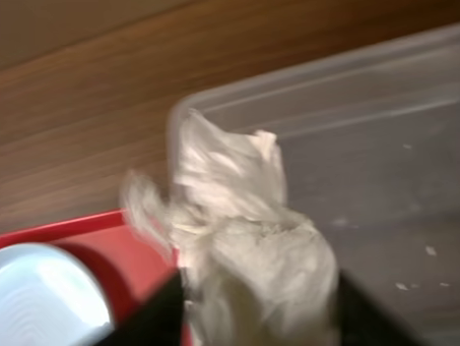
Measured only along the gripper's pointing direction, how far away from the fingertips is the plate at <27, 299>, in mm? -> 150 mm
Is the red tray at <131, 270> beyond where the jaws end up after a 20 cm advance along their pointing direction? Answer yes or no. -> no
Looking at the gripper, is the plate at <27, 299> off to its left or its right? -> left
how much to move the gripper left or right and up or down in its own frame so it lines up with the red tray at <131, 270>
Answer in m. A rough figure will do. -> 0.12 m left, then 0.14 m down
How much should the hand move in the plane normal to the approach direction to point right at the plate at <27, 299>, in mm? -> 215 mm left, then 171 mm down
